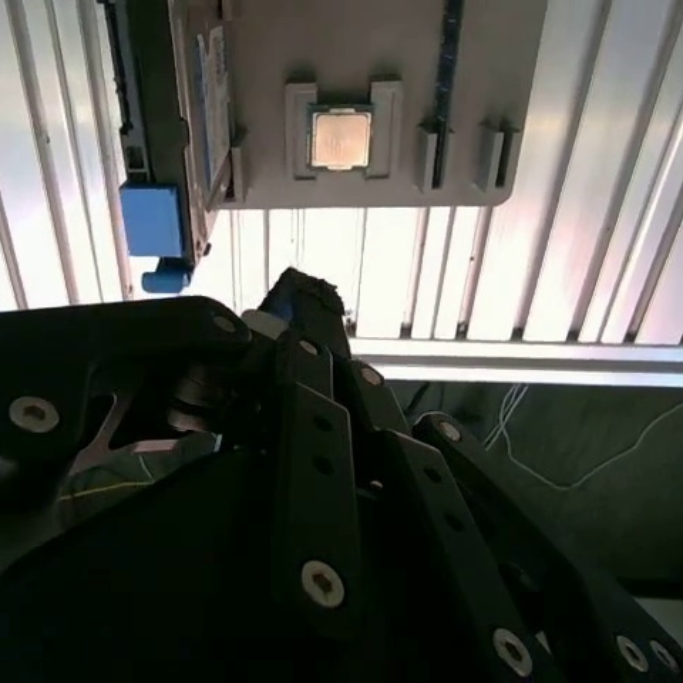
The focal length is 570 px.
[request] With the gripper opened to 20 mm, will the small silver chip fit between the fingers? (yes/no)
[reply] no
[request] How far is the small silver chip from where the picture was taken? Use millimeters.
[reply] about 317 mm
